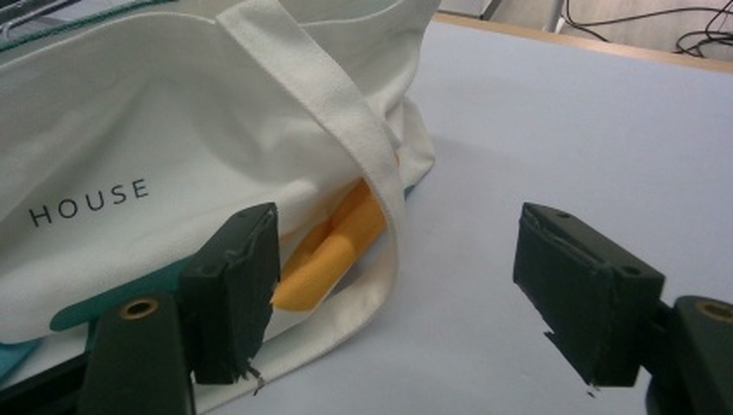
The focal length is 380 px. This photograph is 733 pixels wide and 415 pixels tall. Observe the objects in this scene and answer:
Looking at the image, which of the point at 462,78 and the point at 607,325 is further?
the point at 462,78

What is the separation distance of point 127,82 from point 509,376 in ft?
0.677

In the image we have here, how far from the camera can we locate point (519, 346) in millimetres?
169

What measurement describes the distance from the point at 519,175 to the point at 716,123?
14.7 centimetres

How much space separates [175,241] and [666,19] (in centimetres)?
210.9

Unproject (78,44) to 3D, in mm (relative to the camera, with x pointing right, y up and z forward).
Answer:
(-108, 61, 141)

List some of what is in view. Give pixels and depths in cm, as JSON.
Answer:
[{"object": "cream strap", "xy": [346, 121], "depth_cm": 13.9}]

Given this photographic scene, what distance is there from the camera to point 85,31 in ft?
0.461

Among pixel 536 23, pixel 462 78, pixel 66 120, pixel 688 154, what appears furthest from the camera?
pixel 536 23

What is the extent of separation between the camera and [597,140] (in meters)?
0.249

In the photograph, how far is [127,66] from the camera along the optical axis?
0.155 meters

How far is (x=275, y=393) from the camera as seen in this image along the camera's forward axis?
16.1 centimetres

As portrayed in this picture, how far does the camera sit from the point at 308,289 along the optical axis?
170 mm

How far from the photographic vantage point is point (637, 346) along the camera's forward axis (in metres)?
0.069

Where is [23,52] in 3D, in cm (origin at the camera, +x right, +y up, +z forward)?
(-12.3, 5.6, 13.5)

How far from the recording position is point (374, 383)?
16.2cm

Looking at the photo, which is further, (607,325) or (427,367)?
(427,367)

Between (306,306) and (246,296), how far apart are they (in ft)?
0.317
